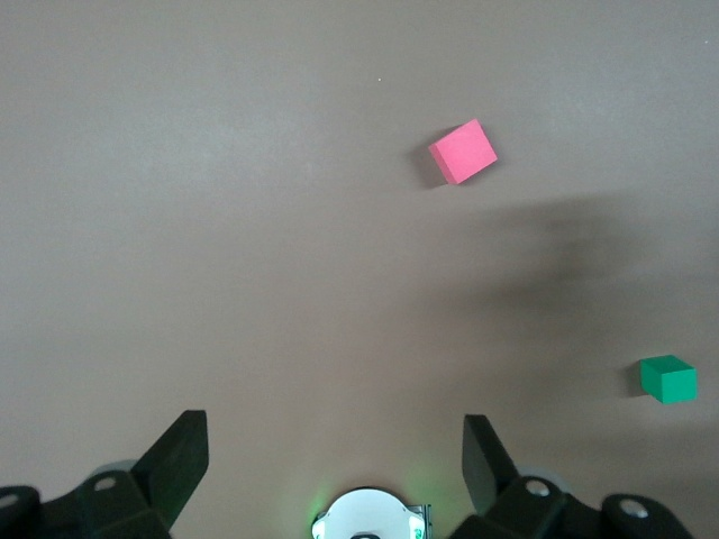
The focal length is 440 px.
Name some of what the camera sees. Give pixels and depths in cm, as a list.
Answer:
- green foam cube (669, 378): 62.1 cm
- pink cube (463, 153): 54.7 cm

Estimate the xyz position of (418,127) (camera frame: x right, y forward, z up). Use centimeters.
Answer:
(7.6, 59.7, 20.2)

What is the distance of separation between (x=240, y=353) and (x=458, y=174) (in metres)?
0.413

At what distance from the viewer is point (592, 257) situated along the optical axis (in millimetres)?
634

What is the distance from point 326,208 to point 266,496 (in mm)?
490

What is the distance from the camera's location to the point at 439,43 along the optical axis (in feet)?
1.886

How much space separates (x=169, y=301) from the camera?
65.2cm

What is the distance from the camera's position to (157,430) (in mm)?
698

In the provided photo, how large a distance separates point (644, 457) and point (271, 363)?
0.622 metres

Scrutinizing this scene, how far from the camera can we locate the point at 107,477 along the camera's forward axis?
4.27 inches

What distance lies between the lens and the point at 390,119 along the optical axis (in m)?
0.596

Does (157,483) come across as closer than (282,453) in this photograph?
Yes

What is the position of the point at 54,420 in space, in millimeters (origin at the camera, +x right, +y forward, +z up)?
(-497, 695, -236)

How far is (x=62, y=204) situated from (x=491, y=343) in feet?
2.174

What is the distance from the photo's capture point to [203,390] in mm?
682

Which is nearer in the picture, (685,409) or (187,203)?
(187,203)

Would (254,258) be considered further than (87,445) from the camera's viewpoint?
No

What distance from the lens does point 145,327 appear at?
0.661 m
